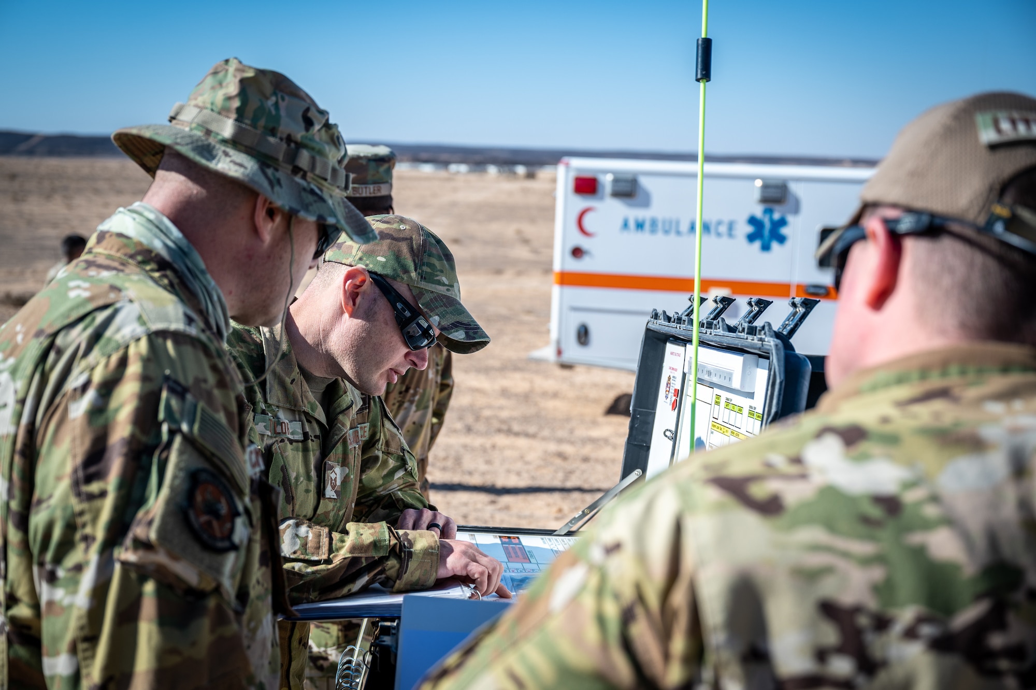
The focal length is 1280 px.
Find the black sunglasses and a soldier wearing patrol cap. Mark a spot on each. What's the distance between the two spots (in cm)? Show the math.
Black sunglasses: at (894, 227), depth ≈ 117.5 cm
Soldier wearing patrol cap: at (353, 422), depth ≈ 198.2 cm
Difference across the image ≈ 64.0 cm
Depth difference = 198.2 - 117.5 = 80.7 cm
Distance = √(difference across the image² + depth difference²) = √(64.0² + 80.7²) = 103.0 cm
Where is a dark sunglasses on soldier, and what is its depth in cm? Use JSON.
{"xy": [407, 317], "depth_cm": 198.2}
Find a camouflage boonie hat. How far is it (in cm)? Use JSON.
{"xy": [257, 143], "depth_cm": 147.8}
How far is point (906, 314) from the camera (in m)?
1.174
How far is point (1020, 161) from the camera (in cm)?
115.1
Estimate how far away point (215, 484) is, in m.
1.337
